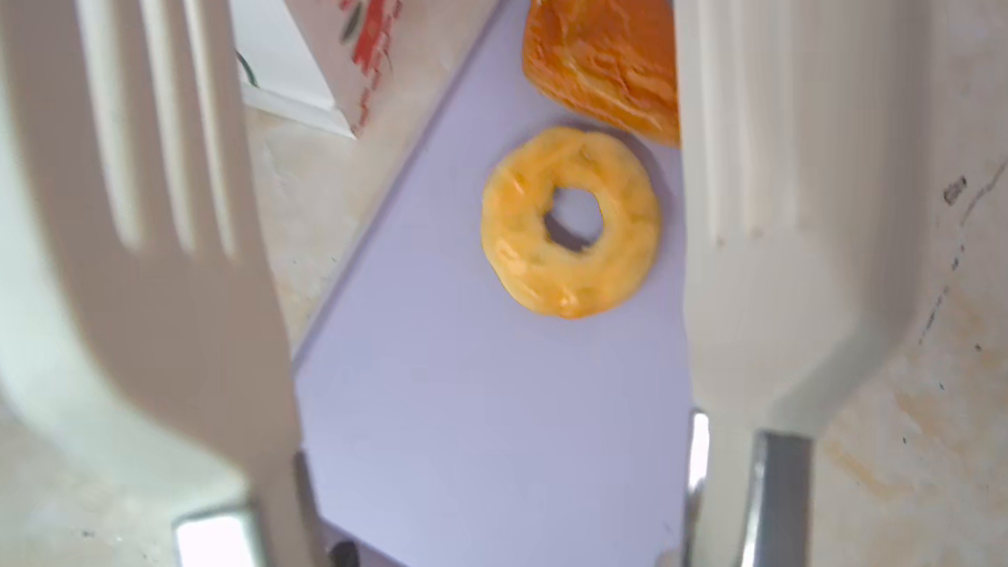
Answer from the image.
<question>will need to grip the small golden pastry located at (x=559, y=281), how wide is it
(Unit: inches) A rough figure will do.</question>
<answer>4 inches</answer>
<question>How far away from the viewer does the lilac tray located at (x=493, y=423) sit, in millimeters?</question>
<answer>344 millimeters</answer>
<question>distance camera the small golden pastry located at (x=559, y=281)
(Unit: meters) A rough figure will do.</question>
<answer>0.33 meters</answer>
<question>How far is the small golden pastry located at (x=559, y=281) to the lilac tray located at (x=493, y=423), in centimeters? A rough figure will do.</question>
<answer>9 centimeters</answer>
